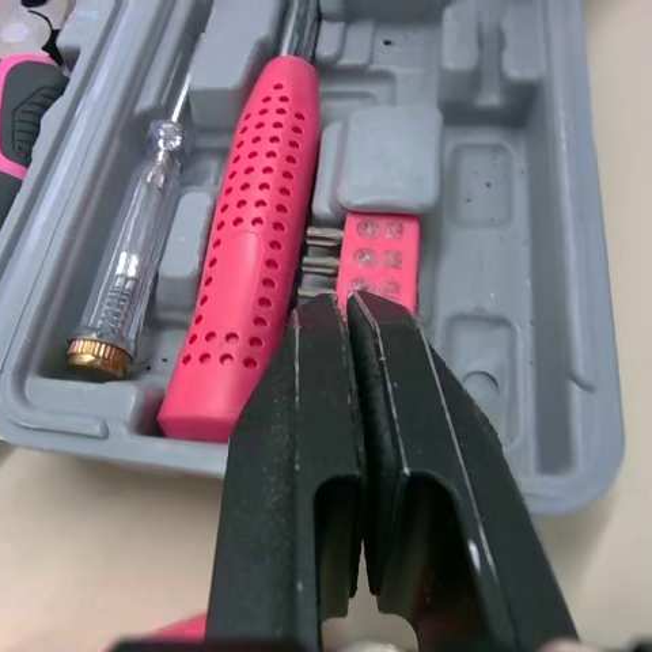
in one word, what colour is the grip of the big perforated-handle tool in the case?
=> Pink
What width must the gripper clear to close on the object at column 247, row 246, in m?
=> A grasp on the object at column 247, row 246 requires a jaw opening of about 0.021 m.
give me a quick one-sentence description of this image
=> A black gripper is reaching over a grey moulded tool case holding a pink-handled tool, a clear-handled screwdriver and a pink bit holder.
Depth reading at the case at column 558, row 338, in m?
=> The image puts the case at column 558, row 338 at a depth of 0.102 m.
